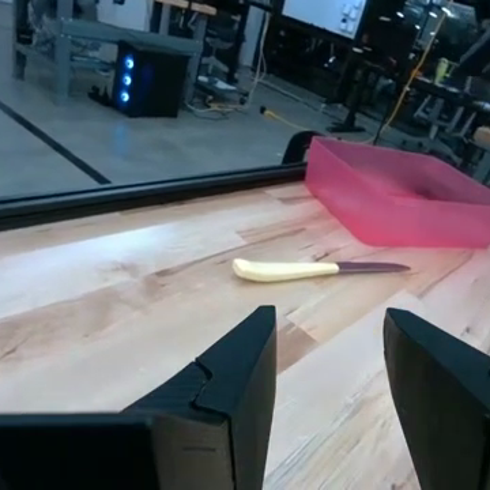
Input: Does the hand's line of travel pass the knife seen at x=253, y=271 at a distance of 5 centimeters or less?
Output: No.
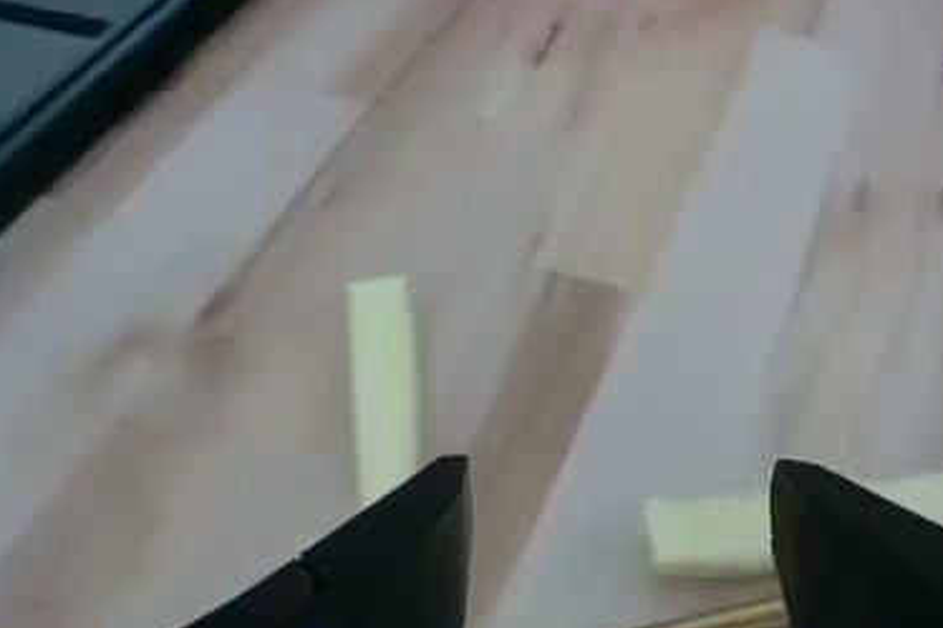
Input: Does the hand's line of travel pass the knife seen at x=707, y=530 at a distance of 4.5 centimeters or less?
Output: No.
